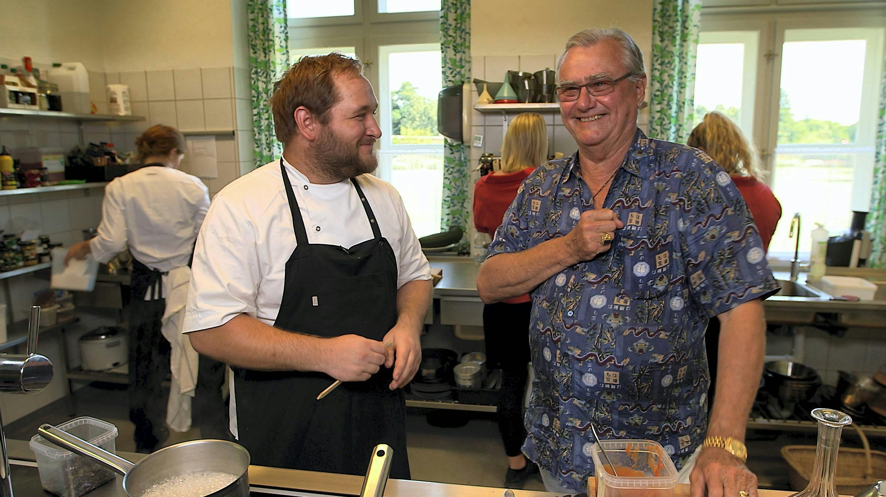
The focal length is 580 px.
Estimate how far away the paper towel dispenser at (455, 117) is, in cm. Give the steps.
Edge pixels: (459, 84), (457, 142)
Physical size ~ 35.6 cm
Apparent size = sqrt((459 - 457)**2 + (142 - 84)**2) = 58 px
Distance = focal length * physical size / apparent size = 580 * 35.6 / 58 = 356.0 cm
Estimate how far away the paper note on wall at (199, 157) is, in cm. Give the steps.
Edge pixels: (200, 136), (200, 178)
Physical size ~ 29.5 cm
Apparent size = 178 - 136 = 42 px
Distance = focal length * physical size / apparent size = 580 * 29.5 / 42 = 407.4 cm
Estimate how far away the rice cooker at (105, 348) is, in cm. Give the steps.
Edge pixels: (79, 347), (127, 347)
Physical size ~ 29.6 cm
Apparent size = 127 - 79 = 48 px
Distance = focal length * physical size / apparent size = 580 * 29.6 / 48 = 357.7 cm
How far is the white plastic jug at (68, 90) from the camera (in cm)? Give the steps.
Edge pixels: (69, 62), (70, 112)
Physical size ~ 31.3 cm
Apparent size = sqrt((70 - 69)**2 + (112 - 62)**2) = 50 px
Distance = focal length * physical size / apparent size = 580 * 31.3 / 50 = 363.1 cm
